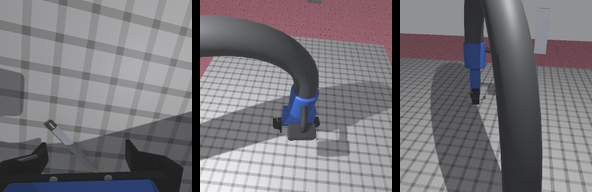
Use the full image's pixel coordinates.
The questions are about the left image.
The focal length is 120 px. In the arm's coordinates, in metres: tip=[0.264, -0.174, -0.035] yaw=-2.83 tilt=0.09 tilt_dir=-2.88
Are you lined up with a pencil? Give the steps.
Pencil: at (70, 145)
Going straight down, the gripper lands at: (85, 140)
Offset right in the image: about -0.017 m
Offset up in the image: about -0.001 m
Image right, in the arm's axes = (cos(yaw), sin(yaw)) = (cos(-2.83), sin(-2.83)) = (-0.952, -0.307)
Image up, in the arm's axes = (-sin(yaw), cos(yaw)) = (0.307, -0.952)
Move = offset right * image right + offset up * image up = -0.017 * (-0.952, -0.307) + (-0.001) * (0.307, -0.952) = (0.016, 0.006) m
Goal = tip + move = (0.264, -0.174) + (0.016, 0.006) = (0.280, -0.168) m
Distance to move = sqrt(0.016^2 + 0.006^2) = 0.017 m
Lined up (within 0.02 m)? 0.017 < 0.02, so yes
